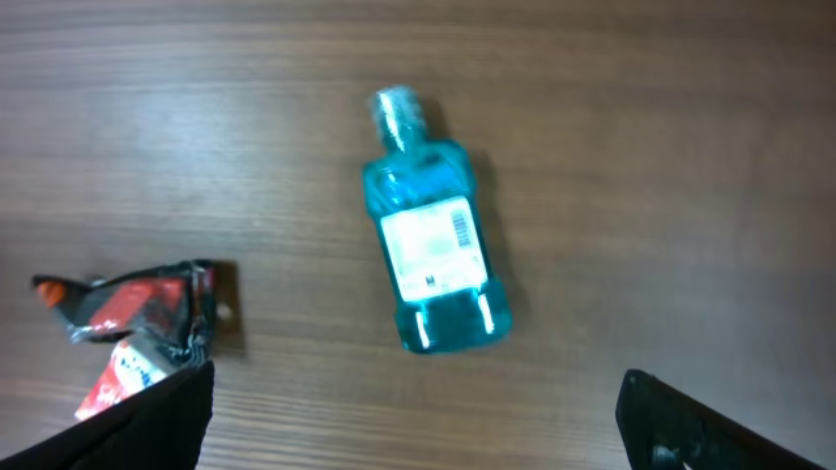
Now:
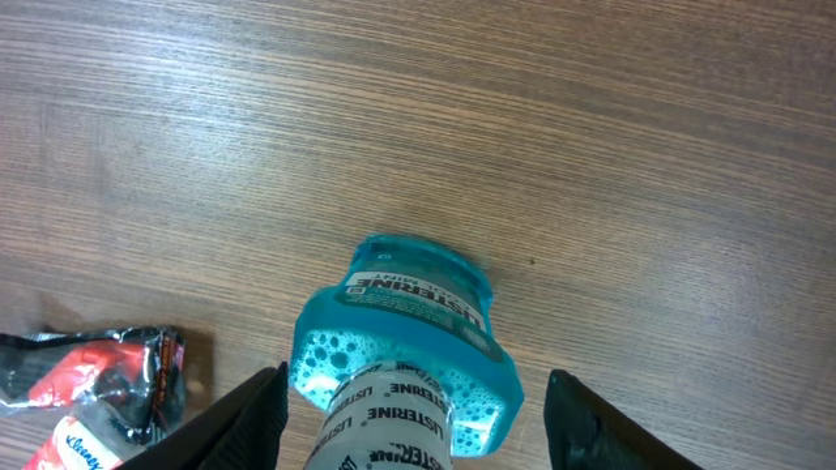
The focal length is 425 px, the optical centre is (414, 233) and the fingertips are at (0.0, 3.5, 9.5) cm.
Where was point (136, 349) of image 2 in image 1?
[174, 281]
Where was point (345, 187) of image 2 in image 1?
[330, 120]
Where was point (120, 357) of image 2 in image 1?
[162, 288]
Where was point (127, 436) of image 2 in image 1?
[170, 358]
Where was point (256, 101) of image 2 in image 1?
[254, 62]
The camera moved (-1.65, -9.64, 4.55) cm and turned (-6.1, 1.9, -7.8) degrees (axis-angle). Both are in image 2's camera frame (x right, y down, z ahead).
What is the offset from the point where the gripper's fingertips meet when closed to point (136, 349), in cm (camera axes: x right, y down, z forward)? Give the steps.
Match in image 1: (174, 281)
Lens distortion: small
With the camera's turn undone = (174, 281) rotated by (6.1, -1.9, 7.8) degrees = (154, 202)
Disparity in y = 202 - 349 = -147 px
Pixels from centre = 202 - 233 = -31 px
Depth = (focal length * move down - pixels from centre * move ahead) / disparity = (425 * (-9.64) - (-31) * 4.55) / (-147) = (-4097 - (-141.05)) / (-147) = -3955.95 / (-147) = 26.9 cm
Right of the camera: about -17.8 cm
Down from the camera: about 7.4 cm
From the fingertips = (right, down, depth) - fingertips = (-17.8, 7.4, 26.9) - (0.0, 3.5, 9.5) = (-17.8, 3.9, 17.4) cm
Between the fingers? no
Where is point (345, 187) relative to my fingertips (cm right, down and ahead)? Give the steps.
Match in image 1: (330, 120)
Lens distortion: small
With the camera's turn undone = (330, 120) rotated by (6.1, -1.9, 7.8) degrees = (332, 57)
Disparity in y = 57 - 187 = -130 px
Pixels from centre = 57 - 233 = -176 px
Depth = (focal length * move down - pixels from centre * move ahead) / disparity = (425 * (-9.64) - (-176) * 4.55) / (-130) = (-4097 - (-800.8)) / (-130) = -3296.2 / (-130) = 25.4 cm
Right of the camera = (x - centre x) * depth / focal length = (345 - 414) * 25.4 / 425 = -4.1 cm
Down from the camera = (y - centre y) * depth / focal length = (187 - 233) * 25.4 / 425 = -2.7 cm
From the fingertips = (right, down, depth) - fingertips = (-4.1, -2.7, 25.4) - (0.0, 3.5, 9.5) = (-4.1, -6.2, 15.9) cm
Between the fingers? no
